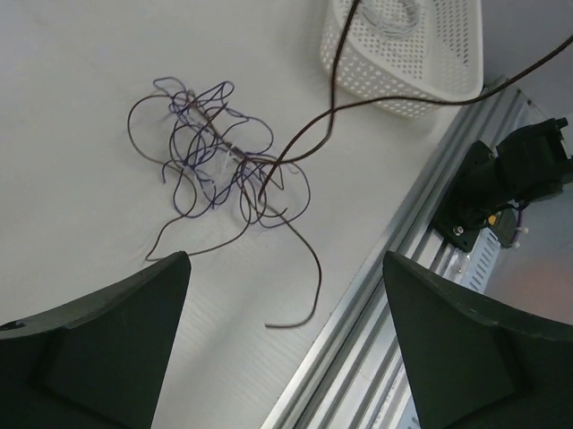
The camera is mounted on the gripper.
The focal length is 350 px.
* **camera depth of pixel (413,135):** 53 cm
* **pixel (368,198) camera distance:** 46 cm
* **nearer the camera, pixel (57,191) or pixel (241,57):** pixel (57,191)
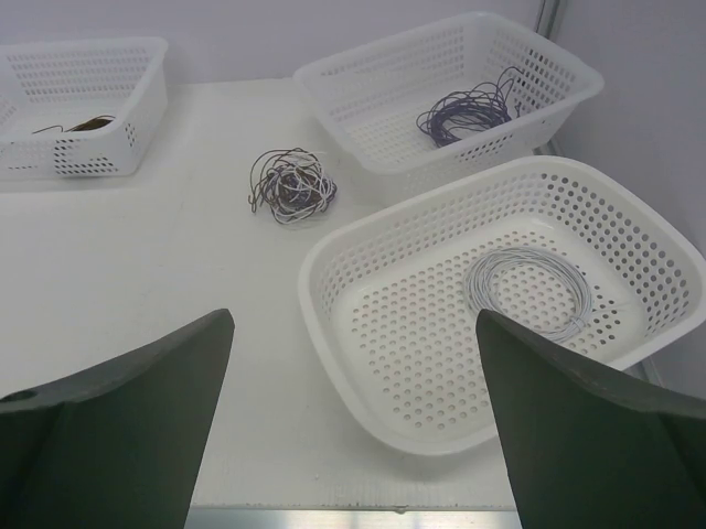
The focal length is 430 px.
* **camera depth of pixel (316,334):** 37 cm
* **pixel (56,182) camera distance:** 66 cm
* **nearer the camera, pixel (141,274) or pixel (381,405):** pixel (381,405)
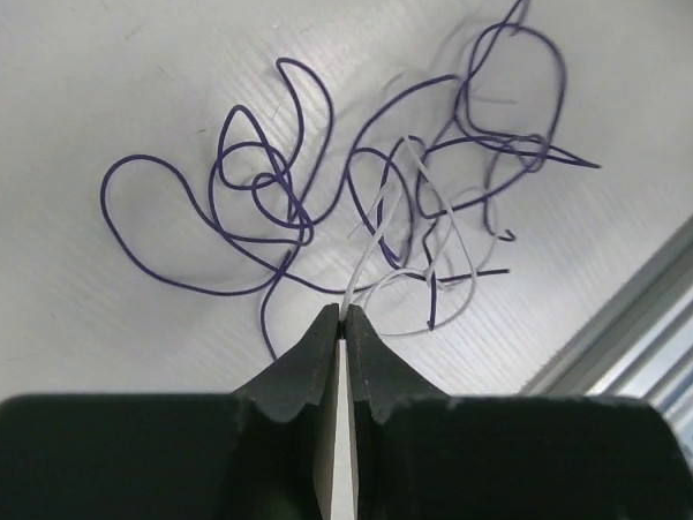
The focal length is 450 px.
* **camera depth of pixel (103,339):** 19 cm
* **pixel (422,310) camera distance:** 24 cm
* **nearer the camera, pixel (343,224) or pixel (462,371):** pixel (343,224)
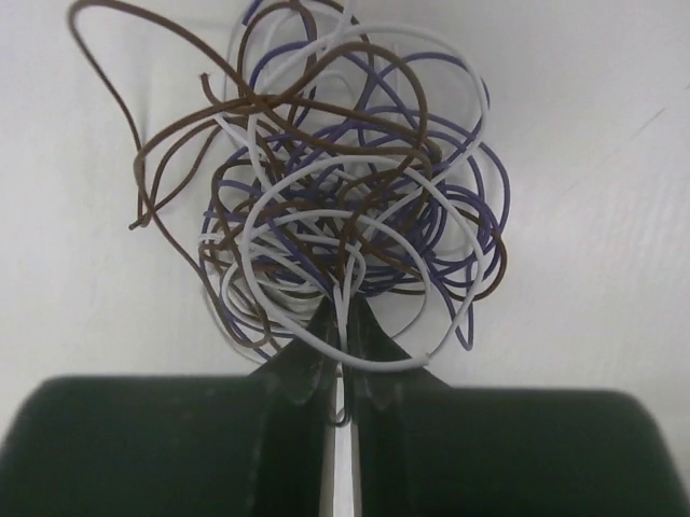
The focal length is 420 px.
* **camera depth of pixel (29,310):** 19 cm
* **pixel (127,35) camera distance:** 15 cm
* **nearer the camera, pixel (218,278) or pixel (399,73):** pixel (399,73)
